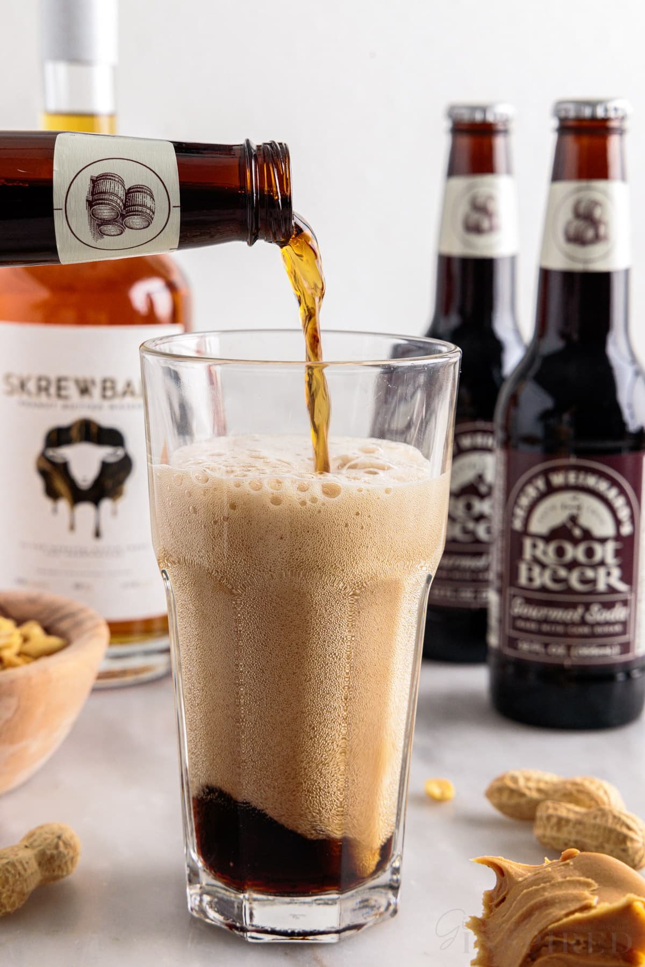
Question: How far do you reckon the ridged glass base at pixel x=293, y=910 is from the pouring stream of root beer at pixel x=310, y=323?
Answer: 172 mm

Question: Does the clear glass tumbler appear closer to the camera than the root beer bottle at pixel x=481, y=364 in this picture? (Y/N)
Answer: Y

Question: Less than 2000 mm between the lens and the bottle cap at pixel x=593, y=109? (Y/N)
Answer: Y

